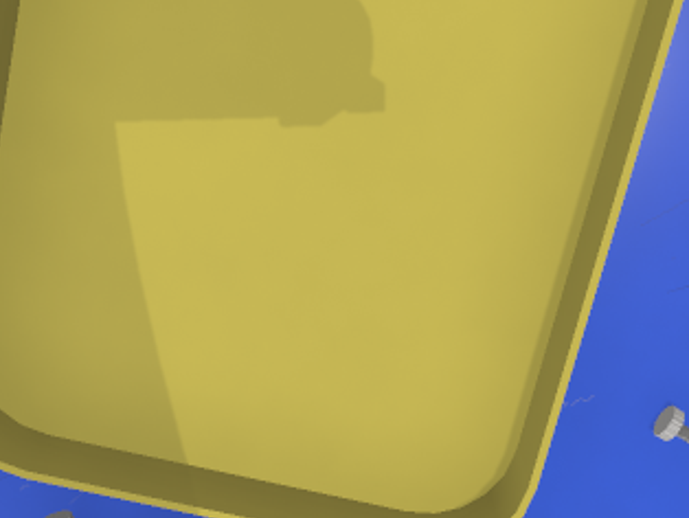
Give the depth of point (477, 198) relative to the camera. (Unit: mm) Roughly is fine. Return JSON.
Answer:
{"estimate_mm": 426}
Work out how far the tray seen at (308, 152) is from the camera's viewpoint. (Unit: mm) Roughly is fine. Return JSON.
Answer:
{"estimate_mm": 423}
Depth reading at point (363, 141)? (Unit: mm) Roughly is fine. Return JSON.
Answer:
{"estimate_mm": 422}
the depth at point (238, 317)? (Unit: mm) Roughly is fine. Return JSON.
Answer:
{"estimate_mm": 437}
Check whether the distance from the camera to point (270, 330) exceeds 1000 millimetres. Return JSON.
Answer:
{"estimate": false}
Need depth of point (115, 224) from the camera. (Unit: mm) Roughly is fine. Return JSON.
Answer:
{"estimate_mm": 429}
How long would a straight line from point (270, 330) to the tray seen at (308, 152) be? (Unit: mm) Roughly is fine. Return JSON.
Answer:
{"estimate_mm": 63}
Say whether point (91, 62) is located less than 200 millimetres from the camera that shot this. Return JSON.
Answer:
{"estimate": false}
